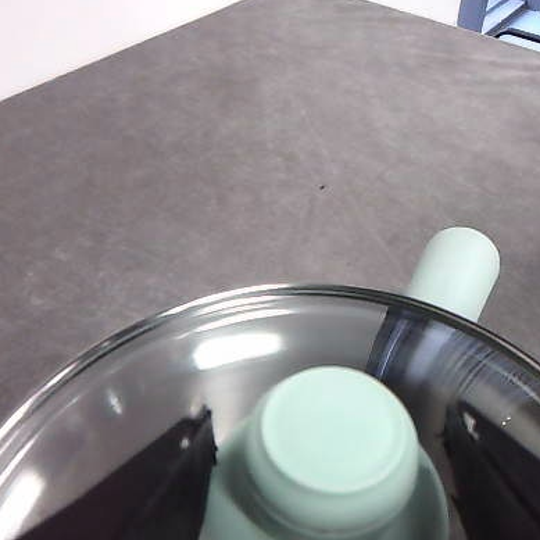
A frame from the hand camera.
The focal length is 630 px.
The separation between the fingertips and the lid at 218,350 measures 6.0cm.
